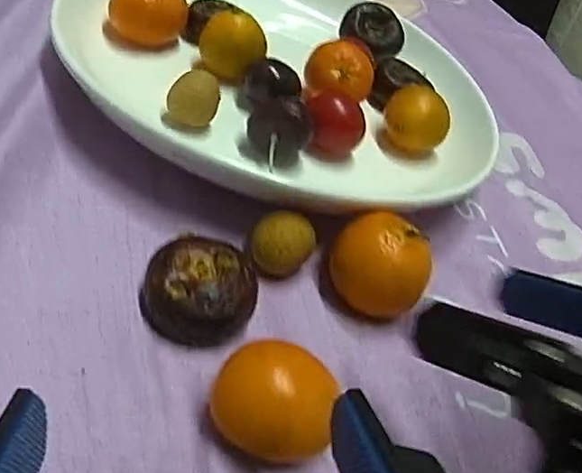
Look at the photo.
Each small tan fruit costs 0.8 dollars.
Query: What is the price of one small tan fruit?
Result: One small tan fruit costs 0.8 dollars.
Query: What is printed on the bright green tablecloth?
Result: The tablecloth is purple, not bright green, and it has white lettering on it.
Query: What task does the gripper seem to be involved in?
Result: Picking up and sorting fruit
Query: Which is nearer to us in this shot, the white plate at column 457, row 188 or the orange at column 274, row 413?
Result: orange
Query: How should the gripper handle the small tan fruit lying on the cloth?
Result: Grip it gently to avoid crushing it
